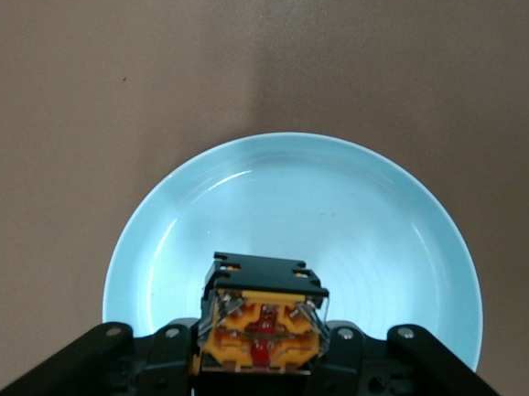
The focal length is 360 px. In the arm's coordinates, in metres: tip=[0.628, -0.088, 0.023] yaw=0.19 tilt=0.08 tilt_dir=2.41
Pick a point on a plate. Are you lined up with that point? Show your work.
Plate: pixel (318, 200)
Going straight down, the gripper lands at: (272, 295)
Error right in the image ≈ 0.026 m
Error up in the image ≈ 0.052 m
Image right, in the arm's axes = (cos(yaw), sin(yaw)) = (cos(0.19), sin(0.19)) = (0.982, 0.189)
Image up, in the arm's axes = (-sin(yaw), cos(yaw)) = (-0.189, 0.982)
Move = error right * image right + error up * image up = 0.026 * (0.982, 0.189) + 0.052 * (-0.189, 0.982) = (0.016, 0.056) m
Goal = tip + move = (0.628, -0.088) + (0.016, 0.056) = (0.644, -0.032) m
Length of the move = sqrt(0.016^2 + 0.056^2) = 0.058 m
Lined up (within 0.02 m)? 0.058 >= 0.02, so no
